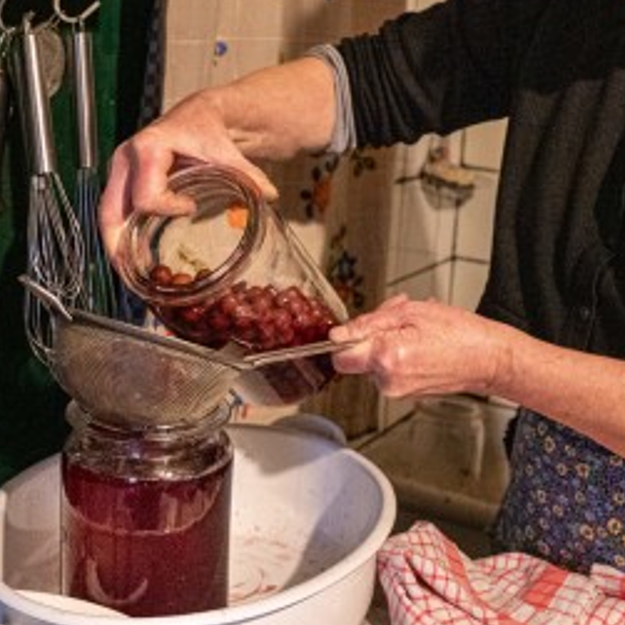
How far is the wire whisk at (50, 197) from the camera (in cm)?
108.2
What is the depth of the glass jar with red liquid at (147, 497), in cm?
78.3
